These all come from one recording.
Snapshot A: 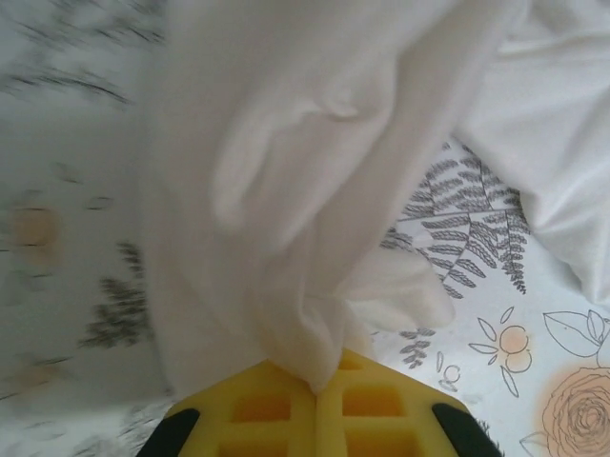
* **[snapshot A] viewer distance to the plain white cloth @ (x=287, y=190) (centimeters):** 9.9
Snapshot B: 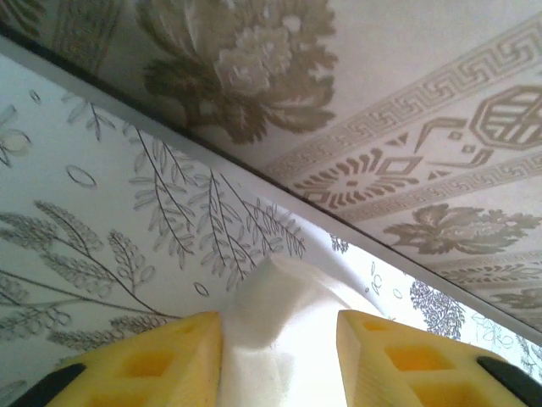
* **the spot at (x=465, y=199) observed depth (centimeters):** 14.5
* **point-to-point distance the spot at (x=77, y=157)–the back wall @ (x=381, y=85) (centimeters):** 9.0
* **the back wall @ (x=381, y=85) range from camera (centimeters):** 9.8
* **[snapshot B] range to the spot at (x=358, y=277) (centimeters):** 15.0
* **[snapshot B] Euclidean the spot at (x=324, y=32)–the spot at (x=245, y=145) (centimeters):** 6.1
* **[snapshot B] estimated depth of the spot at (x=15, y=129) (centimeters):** 8.3
